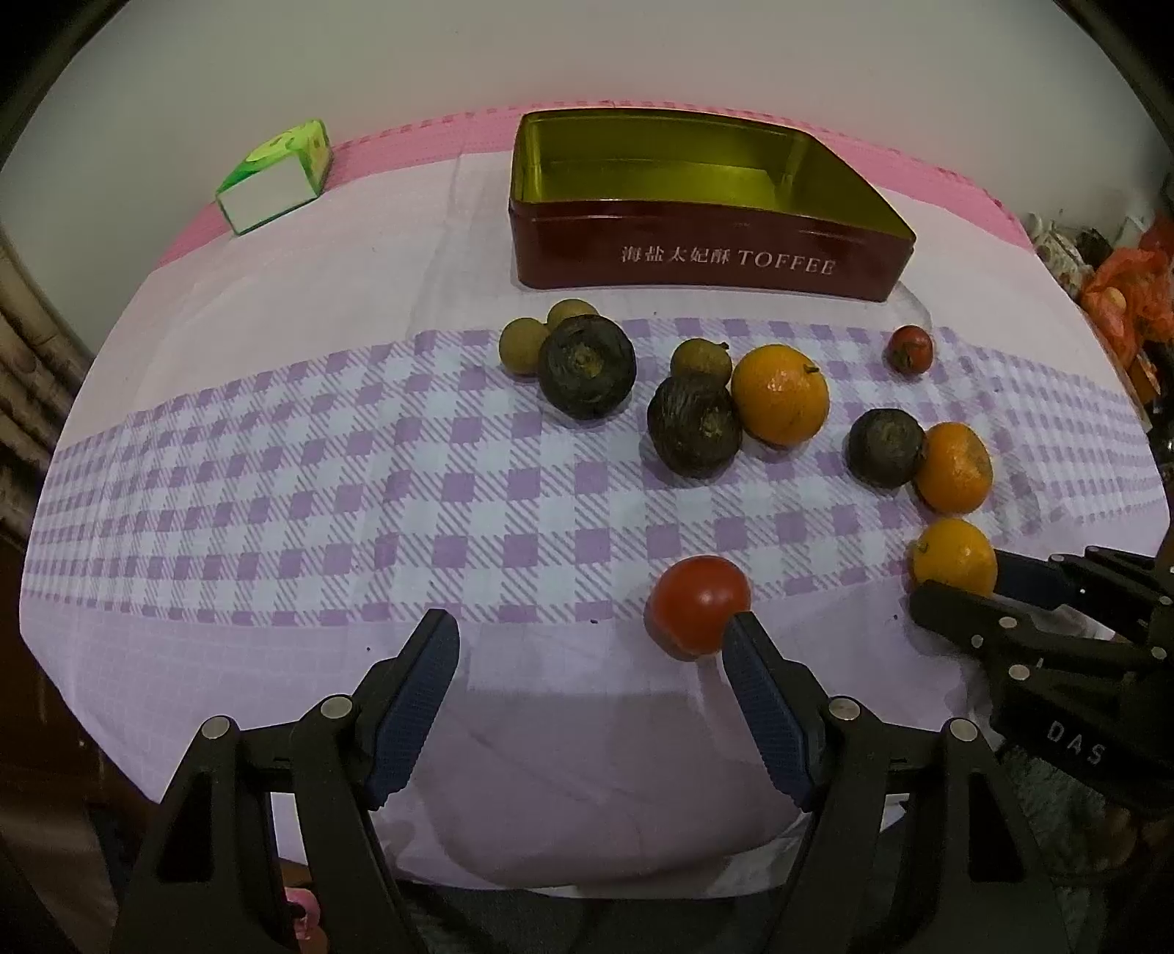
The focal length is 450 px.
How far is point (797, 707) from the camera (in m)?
0.07
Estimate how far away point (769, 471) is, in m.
0.17
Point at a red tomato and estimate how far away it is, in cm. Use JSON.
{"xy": [695, 597], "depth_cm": 12.8}
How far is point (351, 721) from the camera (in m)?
0.07
